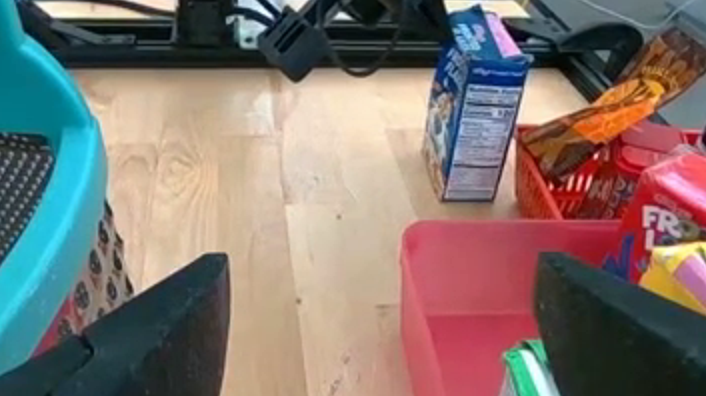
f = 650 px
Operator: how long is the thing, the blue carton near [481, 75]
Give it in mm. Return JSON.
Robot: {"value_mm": 130}
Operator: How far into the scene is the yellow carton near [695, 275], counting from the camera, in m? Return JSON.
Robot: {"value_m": 0.243}
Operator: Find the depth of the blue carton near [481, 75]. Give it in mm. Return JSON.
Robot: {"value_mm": 410}
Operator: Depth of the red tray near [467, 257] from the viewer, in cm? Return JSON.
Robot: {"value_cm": 36.2}
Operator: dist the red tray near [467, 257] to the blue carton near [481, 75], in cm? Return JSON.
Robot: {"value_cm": 12.1}
